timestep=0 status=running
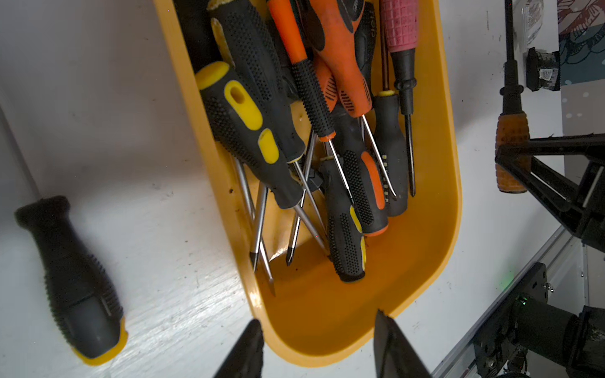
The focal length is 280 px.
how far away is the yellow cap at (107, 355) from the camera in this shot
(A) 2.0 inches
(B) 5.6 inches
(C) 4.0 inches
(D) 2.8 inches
B

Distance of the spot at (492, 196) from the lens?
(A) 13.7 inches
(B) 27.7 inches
A

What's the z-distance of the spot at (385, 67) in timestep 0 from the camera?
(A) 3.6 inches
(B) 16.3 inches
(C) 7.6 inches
C

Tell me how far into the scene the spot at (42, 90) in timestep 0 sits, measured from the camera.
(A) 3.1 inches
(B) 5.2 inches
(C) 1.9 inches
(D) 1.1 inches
B

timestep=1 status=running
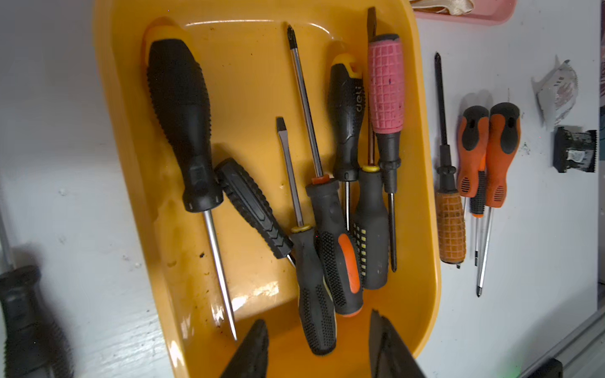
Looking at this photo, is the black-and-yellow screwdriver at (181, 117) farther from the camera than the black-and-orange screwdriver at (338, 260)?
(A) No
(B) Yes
A

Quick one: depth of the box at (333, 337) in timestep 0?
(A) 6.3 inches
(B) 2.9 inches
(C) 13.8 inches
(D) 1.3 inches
A

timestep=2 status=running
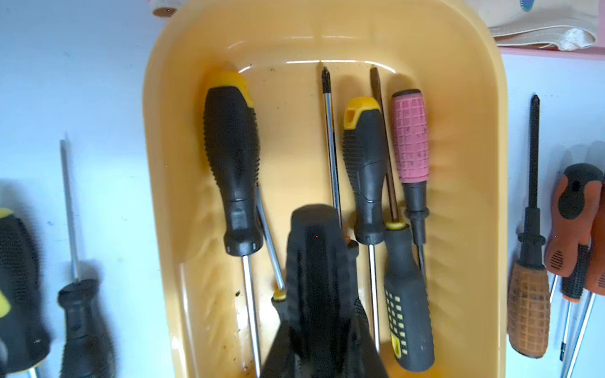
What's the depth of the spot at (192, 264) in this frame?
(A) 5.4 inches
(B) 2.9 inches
A

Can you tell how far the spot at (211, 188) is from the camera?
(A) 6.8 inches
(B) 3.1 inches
A

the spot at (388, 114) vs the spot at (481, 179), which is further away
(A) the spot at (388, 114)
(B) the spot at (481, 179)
A

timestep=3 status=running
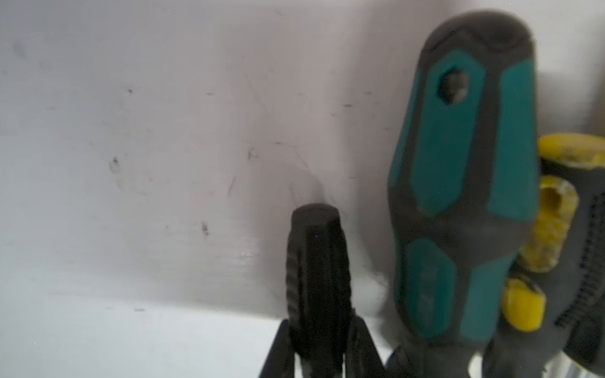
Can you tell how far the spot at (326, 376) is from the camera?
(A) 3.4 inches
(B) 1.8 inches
A

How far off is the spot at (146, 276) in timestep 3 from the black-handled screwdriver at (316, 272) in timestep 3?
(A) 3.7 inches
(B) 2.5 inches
B

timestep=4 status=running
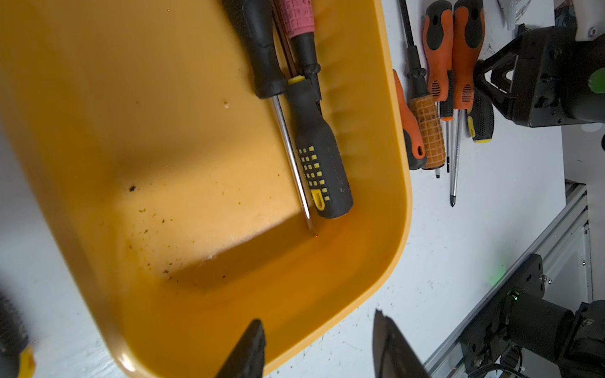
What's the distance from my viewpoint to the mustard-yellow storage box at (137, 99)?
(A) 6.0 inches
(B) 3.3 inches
A

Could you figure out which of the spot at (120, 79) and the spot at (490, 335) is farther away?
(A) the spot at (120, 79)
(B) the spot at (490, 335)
B

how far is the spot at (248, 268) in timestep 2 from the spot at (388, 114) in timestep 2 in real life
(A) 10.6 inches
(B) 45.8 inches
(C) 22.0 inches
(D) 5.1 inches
D

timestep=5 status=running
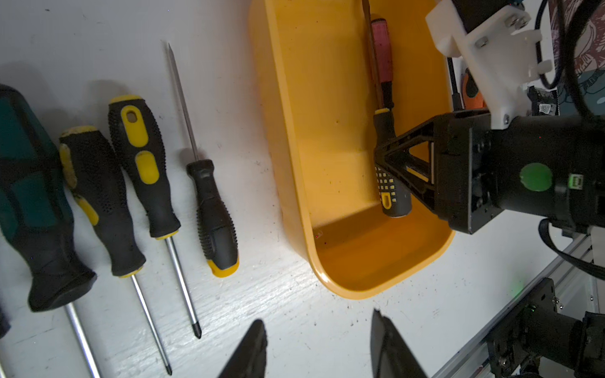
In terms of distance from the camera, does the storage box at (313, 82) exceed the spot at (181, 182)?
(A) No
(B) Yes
B

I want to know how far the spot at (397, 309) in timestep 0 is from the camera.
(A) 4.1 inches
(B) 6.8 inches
B

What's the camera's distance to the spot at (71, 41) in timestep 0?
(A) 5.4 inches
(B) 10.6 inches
A

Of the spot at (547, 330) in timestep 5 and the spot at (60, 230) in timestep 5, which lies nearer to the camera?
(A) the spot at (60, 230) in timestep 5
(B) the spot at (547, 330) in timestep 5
A

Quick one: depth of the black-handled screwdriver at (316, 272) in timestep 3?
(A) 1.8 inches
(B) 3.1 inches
B

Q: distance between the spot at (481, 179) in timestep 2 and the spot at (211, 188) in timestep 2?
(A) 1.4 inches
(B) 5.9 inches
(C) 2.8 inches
B

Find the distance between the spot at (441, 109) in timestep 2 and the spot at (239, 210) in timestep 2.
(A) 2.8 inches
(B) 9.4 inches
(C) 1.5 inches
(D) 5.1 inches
D

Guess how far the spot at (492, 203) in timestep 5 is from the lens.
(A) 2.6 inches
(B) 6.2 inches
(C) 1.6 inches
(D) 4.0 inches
B

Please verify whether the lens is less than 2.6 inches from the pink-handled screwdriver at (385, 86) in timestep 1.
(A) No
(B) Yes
A

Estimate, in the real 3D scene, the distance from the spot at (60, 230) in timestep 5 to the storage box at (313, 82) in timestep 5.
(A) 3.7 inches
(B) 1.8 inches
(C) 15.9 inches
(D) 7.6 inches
D

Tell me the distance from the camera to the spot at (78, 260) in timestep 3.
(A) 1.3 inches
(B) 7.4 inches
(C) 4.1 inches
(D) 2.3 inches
C

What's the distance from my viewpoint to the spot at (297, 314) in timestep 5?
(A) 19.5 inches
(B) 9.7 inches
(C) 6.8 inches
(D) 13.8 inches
B

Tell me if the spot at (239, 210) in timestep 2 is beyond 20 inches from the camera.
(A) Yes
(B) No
B

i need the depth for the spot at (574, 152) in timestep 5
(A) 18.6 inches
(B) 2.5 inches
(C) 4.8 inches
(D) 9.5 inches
C

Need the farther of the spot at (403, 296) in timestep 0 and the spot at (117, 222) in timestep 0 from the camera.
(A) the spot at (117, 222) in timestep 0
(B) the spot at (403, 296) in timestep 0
B

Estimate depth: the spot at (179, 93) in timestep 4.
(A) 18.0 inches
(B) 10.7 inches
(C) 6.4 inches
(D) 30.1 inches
C

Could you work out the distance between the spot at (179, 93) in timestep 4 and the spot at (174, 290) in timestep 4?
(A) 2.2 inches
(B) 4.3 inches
B

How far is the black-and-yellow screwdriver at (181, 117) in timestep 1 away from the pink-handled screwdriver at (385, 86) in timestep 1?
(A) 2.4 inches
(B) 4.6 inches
B

